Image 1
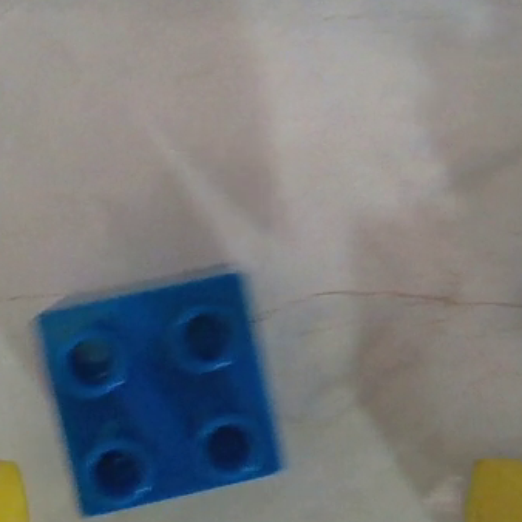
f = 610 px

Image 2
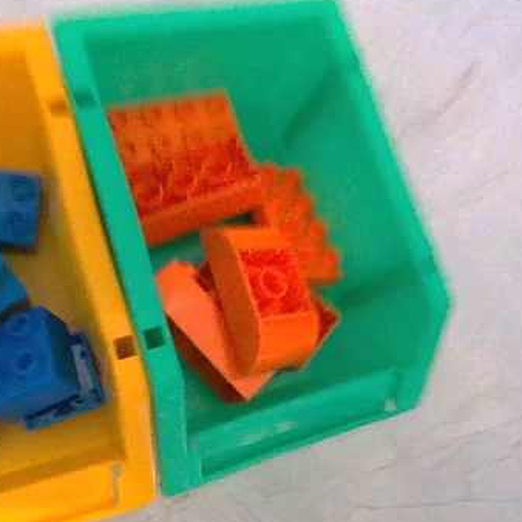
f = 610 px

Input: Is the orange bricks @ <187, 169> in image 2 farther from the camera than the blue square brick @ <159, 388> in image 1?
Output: Yes.
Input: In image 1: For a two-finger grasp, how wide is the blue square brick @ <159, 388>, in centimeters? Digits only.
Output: 3.1
